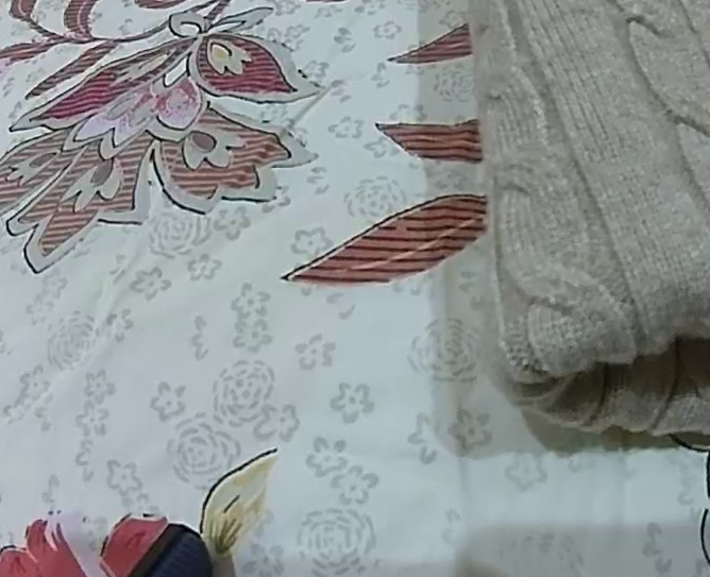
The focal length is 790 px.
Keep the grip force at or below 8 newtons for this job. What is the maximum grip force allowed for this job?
The maximum grip force allowed is 8 newtons.
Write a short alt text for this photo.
A folded beige cable-knit garment lies on a white cloth printed with red and grey flowers.
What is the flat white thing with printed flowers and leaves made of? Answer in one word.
Fabric
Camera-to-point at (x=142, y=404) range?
130 millimetres
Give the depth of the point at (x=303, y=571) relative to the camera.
109 millimetres
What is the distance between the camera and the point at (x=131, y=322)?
141 millimetres
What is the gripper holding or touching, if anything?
The gripper isn't clearly in view, and nothing can be seen being held or touched.
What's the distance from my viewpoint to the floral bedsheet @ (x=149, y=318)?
140 millimetres
